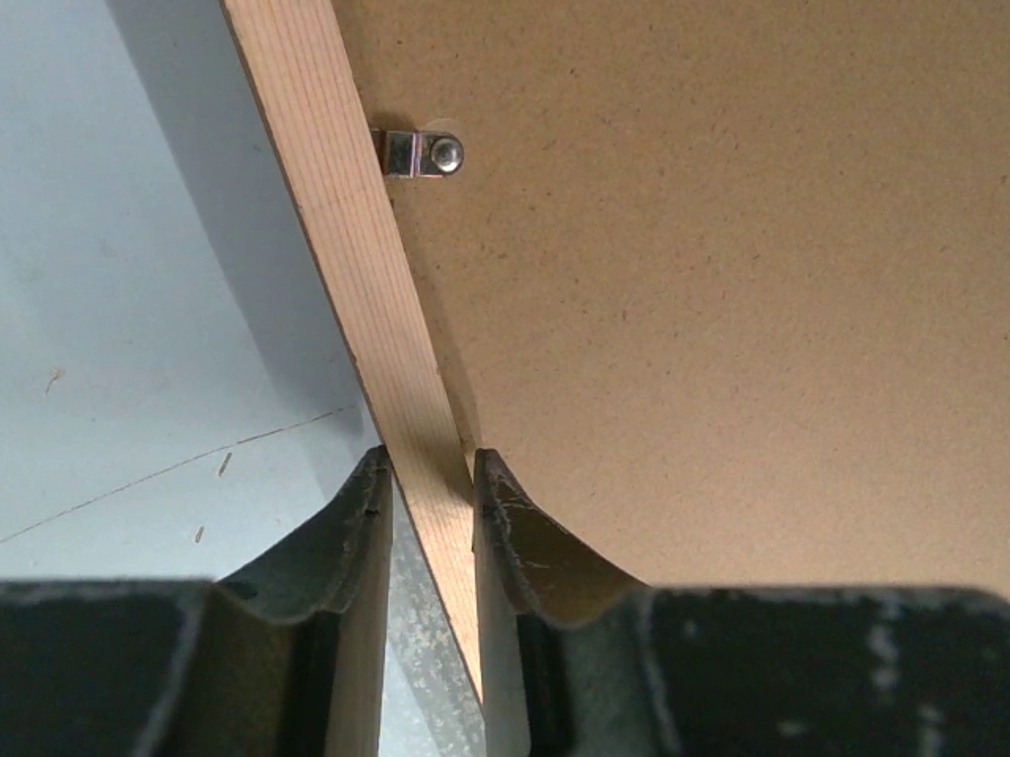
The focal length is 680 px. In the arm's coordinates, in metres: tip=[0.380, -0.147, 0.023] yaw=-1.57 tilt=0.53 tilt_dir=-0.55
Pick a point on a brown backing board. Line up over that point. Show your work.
Brown backing board: pixel (756, 248)
Spot straight below the gripper: (436, 466)
Gap right in the picture ~ 0.079 m
Gap up in the picture ~ 0.041 m
Picture right, in the arm's axes = (cos(yaw), sin(yaw)) = (cos(-1.57), sin(-1.57)) = (0.001, -1.000)
Picture up, in the arm's axes = (-sin(yaw), cos(yaw)) = (1.000, 0.001)
Move = gap right * picture right + gap up * picture up = 0.079 * (0.001, -1.000) + 0.041 * (1.000, 0.001) = (0.041, -0.079) m
Target = tip + move = (0.380, -0.147) + (0.041, -0.079) = (0.421, -0.226) m
Distance to move = sqrt(0.041**2 + (-0.079)**2) = 0.089 m
Lined up already (within 0.02 m)? 0.089 >= 0.02, so no
